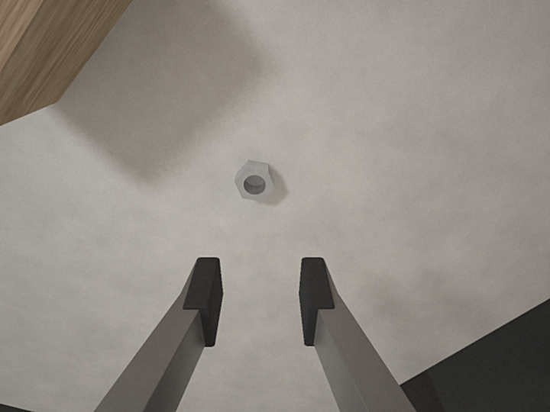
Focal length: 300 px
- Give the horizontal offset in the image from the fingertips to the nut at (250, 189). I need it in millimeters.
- 11 millimeters left
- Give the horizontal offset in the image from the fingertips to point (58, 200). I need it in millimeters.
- 163 millimeters left
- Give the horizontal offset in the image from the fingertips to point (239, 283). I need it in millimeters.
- 27 millimeters left
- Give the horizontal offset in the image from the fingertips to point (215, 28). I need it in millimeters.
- 27 millimeters left
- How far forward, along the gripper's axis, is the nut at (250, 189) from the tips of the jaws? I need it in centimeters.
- 11.4 centimeters
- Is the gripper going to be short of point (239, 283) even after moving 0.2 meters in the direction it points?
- no
